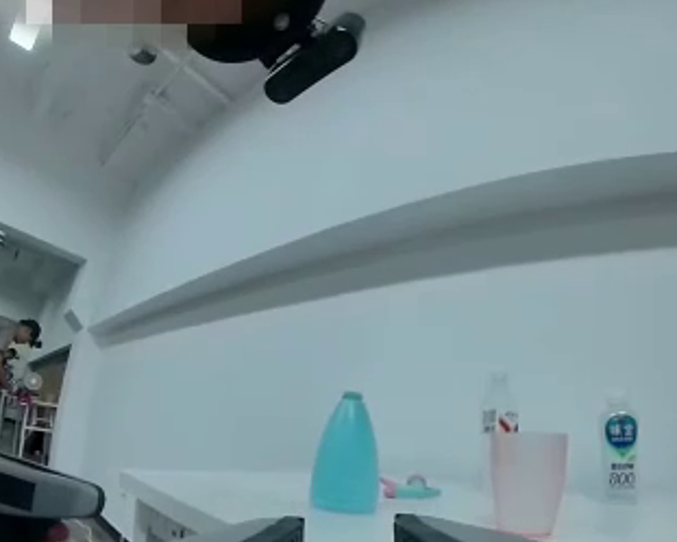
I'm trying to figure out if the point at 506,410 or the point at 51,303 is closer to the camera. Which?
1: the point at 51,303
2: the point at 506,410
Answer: 2
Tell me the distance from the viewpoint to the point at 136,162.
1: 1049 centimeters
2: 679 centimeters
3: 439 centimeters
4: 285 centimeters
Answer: 4
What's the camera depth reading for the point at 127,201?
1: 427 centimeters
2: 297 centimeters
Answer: 2
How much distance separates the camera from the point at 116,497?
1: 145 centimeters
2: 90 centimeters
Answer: 1
